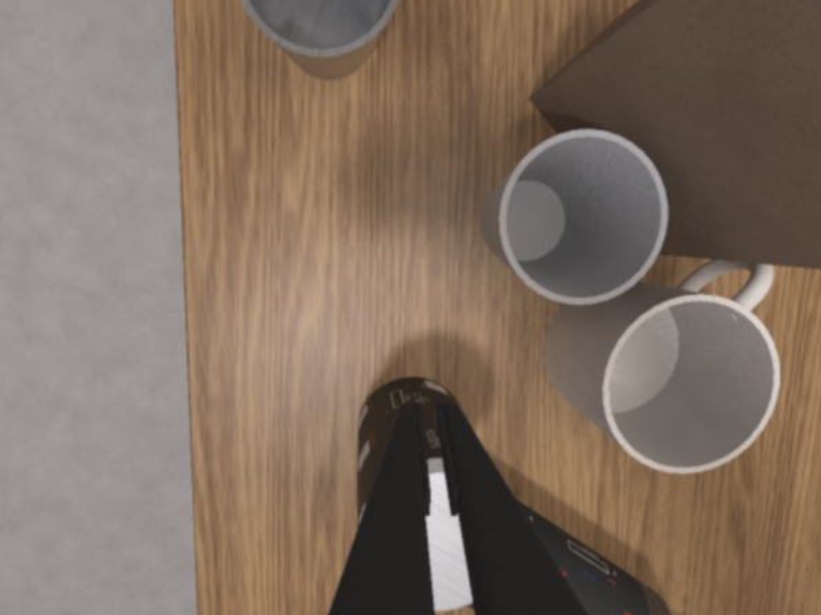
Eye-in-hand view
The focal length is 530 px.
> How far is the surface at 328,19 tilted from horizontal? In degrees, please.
0
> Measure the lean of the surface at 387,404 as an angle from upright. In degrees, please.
0
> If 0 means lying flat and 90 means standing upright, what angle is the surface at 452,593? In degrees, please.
0
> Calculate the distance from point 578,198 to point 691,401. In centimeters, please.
13.5
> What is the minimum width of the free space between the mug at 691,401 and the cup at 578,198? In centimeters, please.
1.7
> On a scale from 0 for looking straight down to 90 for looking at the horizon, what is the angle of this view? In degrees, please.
10
